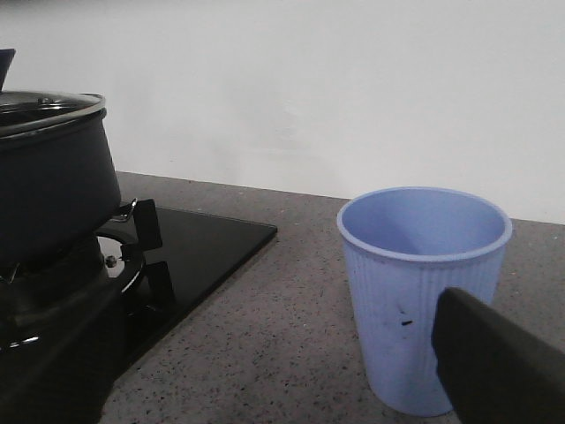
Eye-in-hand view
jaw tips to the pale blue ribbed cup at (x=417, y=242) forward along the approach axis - 13.5 cm.
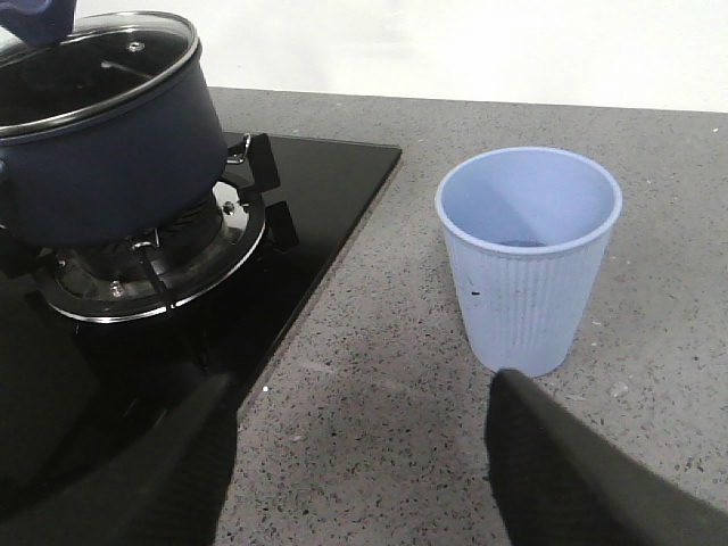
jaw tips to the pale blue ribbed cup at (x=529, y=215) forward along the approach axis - 19.5 cm.
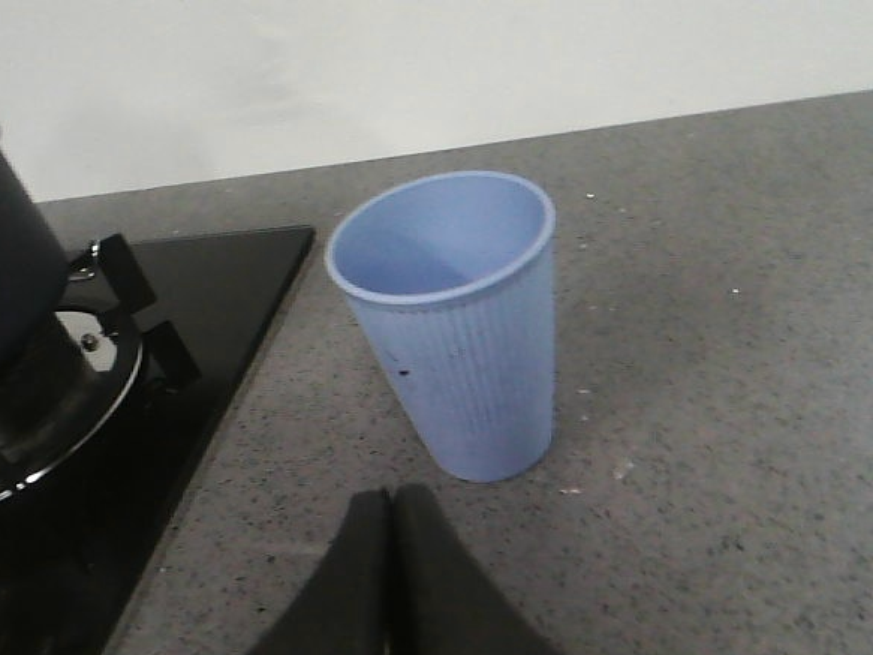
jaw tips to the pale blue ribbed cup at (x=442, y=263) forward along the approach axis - 20.0 cm.
